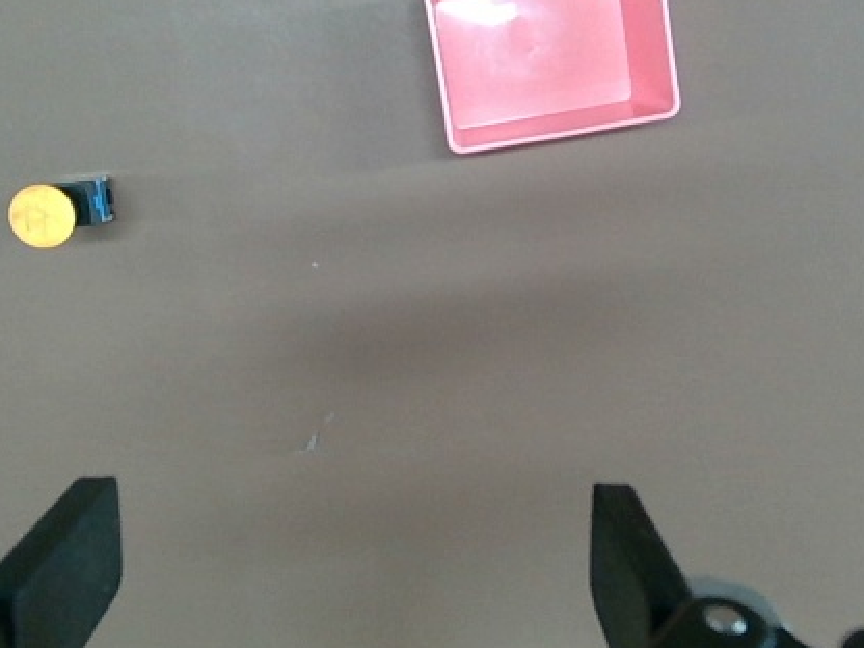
Query: In terms of the image's left and right, which way does the pink box seen at x=551, y=42 go to reach the yellow button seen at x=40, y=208?
Result: left
Query: Looking from the yellow button in the image, is the pink box seen at x=551, y=42 up or down?
Result: up
Query: The yellow button wider than 0.073m? Answer yes or no.
Result: no
